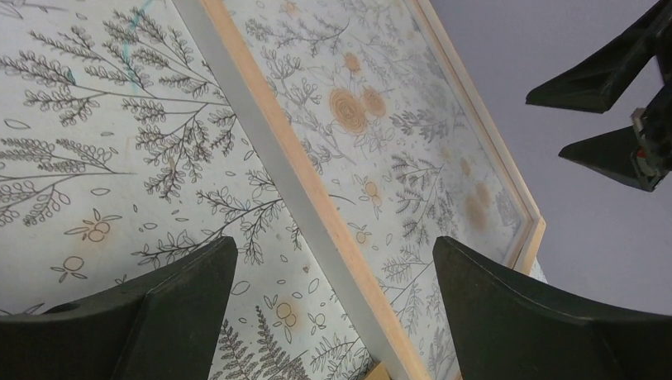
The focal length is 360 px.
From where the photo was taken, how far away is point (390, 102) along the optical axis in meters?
0.329

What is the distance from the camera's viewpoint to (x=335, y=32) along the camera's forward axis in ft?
1.012

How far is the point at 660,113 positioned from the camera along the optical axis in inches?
9.84

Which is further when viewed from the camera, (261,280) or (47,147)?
(261,280)

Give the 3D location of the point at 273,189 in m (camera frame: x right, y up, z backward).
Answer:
(-0.036, 0.000, -0.207)

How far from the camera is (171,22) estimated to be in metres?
0.200

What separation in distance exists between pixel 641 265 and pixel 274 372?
0.489m

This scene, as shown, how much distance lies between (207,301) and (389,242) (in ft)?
0.543

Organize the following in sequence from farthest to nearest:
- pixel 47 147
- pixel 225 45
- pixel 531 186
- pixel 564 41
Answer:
pixel 531 186 → pixel 564 41 → pixel 225 45 → pixel 47 147

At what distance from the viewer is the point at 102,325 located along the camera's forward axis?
0.215ft

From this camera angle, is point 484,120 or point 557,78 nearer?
point 557,78

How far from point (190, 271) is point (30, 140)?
0.308ft

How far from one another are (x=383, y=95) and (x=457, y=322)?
24.4cm

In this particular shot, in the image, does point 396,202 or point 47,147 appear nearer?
point 47,147

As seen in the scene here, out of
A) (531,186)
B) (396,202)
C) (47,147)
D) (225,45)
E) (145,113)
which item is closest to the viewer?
(47,147)

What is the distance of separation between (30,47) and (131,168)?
0.062m

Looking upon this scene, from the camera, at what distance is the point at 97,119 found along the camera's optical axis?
157 mm

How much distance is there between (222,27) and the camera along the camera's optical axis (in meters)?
0.199

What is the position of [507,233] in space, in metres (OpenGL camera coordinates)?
(0.198, -0.050, -0.405)

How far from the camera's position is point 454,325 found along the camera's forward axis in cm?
12.2

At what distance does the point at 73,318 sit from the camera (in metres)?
0.061

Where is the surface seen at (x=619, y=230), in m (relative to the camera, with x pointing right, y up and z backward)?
(0.359, -0.051, -0.439)

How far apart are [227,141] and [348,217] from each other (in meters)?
0.092
